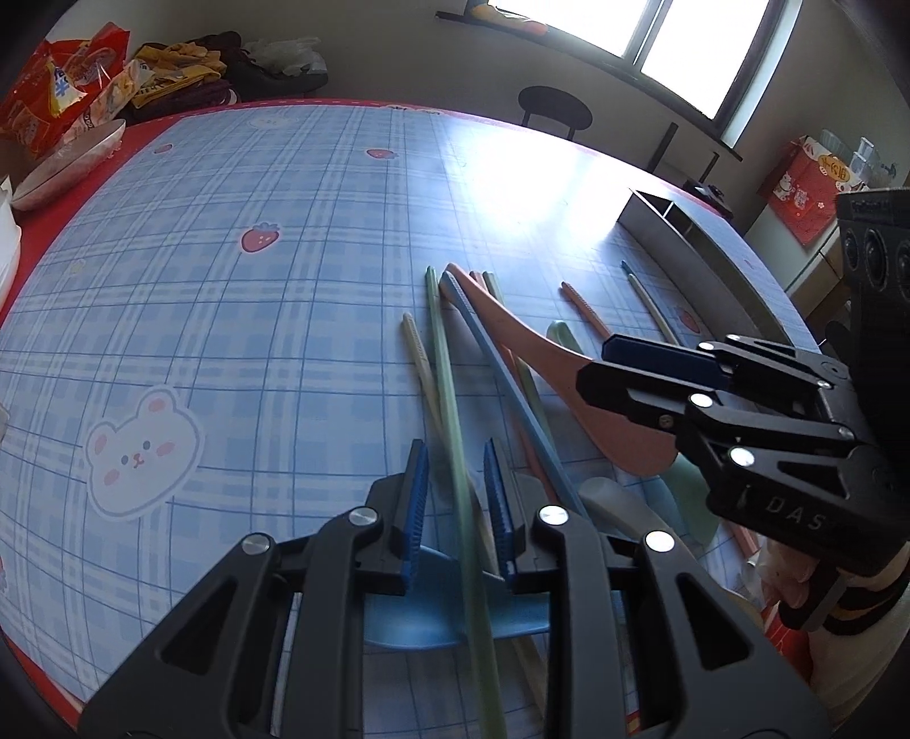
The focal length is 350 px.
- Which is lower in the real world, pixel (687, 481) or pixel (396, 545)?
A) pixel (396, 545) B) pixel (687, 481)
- B
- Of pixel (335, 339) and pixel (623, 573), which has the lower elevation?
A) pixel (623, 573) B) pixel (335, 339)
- B
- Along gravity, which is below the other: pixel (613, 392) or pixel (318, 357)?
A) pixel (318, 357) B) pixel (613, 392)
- A
